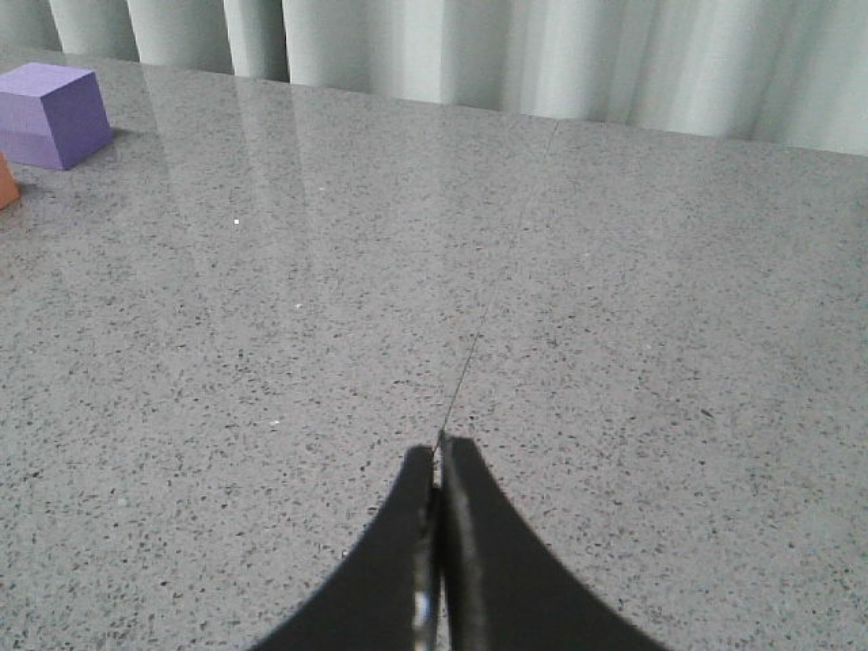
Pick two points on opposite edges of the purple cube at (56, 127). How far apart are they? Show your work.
Real size ≈ 8.3 cm
Edges: (56, 65), (56, 168)
Size in pixels = 168 - 65 = 103 px
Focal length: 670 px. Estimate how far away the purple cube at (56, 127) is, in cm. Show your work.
Depth = focal length · real size / size in pixels = 670 · 8.3 / 103 = 54.0 cm
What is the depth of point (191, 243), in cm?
44.8
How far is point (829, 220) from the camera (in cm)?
49.3
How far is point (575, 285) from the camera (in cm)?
42.0
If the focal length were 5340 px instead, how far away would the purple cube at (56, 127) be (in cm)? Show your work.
Depth = focal length · real size / size in pixels = 5340 · 8.3 / 103 = 430.3 cm
